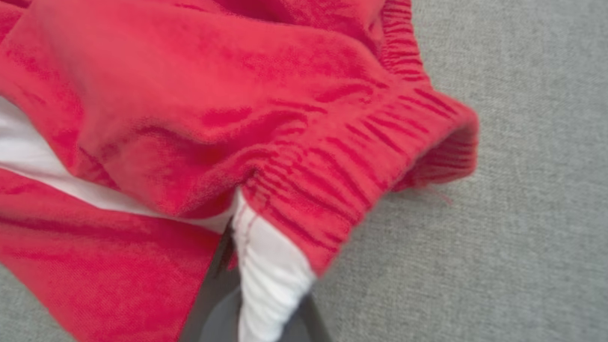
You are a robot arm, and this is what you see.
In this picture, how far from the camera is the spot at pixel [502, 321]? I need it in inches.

4.5

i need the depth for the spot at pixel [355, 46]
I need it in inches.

4.3

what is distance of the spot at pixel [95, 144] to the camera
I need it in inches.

3.6

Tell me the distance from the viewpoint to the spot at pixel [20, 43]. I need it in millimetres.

123

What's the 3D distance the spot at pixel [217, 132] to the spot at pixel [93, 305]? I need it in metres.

0.073

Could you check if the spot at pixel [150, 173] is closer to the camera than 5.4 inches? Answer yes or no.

yes

